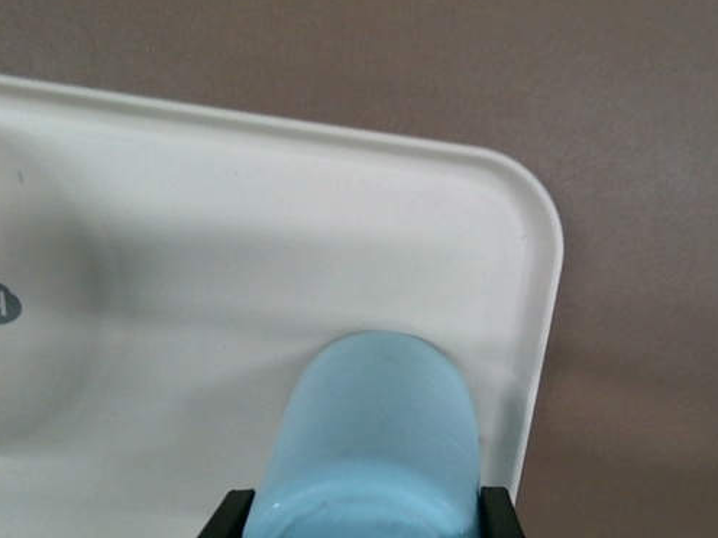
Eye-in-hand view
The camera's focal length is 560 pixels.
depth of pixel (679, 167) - 18.7 centimetres
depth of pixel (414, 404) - 15.5 centimetres
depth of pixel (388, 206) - 19.5 centimetres
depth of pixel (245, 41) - 19.5 centimetres
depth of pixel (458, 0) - 18.8 centimetres
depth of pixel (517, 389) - 19.8 centimetres
